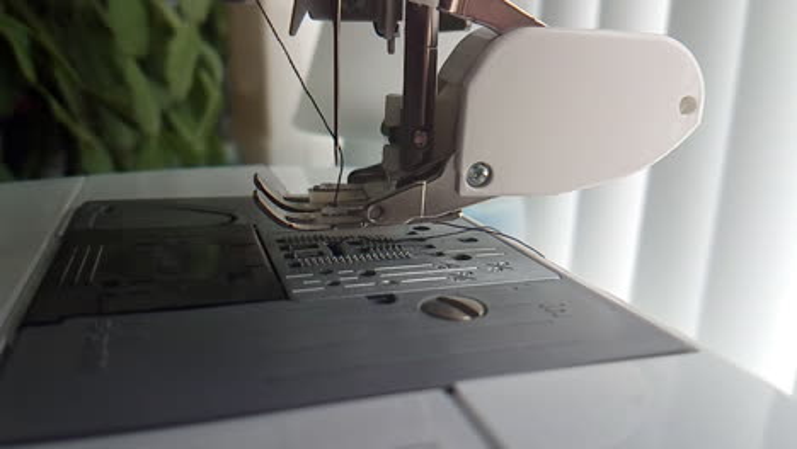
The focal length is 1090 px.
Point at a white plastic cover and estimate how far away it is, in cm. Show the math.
Pixel: (574, 107)
Edges: (458, 133), (702, 80)
Size in pixels = √((702 − 458)² + (133 − 80)²) = 250 px
True size ≈ 5.7 cm
Depth = focal length × true size ÷ size in pixels = 1090 × 5.7 ÷ 250 = 24.9 cm
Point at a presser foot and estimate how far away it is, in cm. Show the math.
Pixel: (314, 206)
Edges: (254, 201), (365, 210)
Size in pixels = √((365 − 254)² + (210 − 201)²) = 111 px
True size ≈ 2.8 cm
Depth = focal length × true size ÷ size in pixels = 1090 × 2.8 ÷ 111 = 27.5 cm
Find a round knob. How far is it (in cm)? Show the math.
Pixel: (453, 308)
Edges: (421, 306), (486, 310)
Size in pixels = √((486 − 421)² + (310 − 306)²) = 65 px
True size ≈ 1.4 cm
Depth = focal length × true size ÷ size in pixels = 1090 × 1.4 ÷ 65 = 23.5 cm
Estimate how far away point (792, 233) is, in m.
0.317
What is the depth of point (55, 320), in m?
0.233
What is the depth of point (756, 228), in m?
0.325
